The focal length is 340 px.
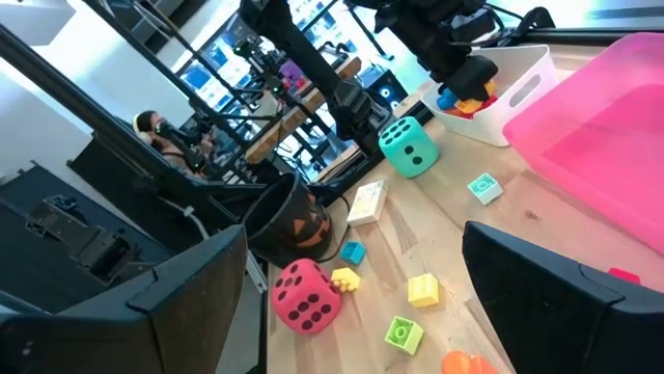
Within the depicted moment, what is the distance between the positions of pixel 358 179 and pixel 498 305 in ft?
2.22

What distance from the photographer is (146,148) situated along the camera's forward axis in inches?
26.36

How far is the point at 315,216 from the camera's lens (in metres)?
0.63

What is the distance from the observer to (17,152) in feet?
11.24

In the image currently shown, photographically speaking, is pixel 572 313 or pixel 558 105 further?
pixel 558 105

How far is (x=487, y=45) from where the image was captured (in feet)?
2.43

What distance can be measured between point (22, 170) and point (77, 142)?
0.77m

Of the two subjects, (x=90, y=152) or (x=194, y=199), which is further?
(x=90, y=152)

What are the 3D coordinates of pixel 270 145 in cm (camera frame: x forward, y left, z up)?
(178.3, 31.8, 20.4)

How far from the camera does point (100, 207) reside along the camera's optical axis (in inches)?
130.76

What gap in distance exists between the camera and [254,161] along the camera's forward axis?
5.960ft

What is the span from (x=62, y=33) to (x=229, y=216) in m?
4.42

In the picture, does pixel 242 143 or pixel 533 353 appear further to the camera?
pixel 242 143

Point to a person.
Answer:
[156, 131]

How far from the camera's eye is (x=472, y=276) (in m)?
0.10

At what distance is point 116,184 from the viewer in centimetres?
354.0

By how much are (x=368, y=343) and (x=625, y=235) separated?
0.30m

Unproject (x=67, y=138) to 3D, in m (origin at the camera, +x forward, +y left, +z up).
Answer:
(3.553, 2.792, 0.488)
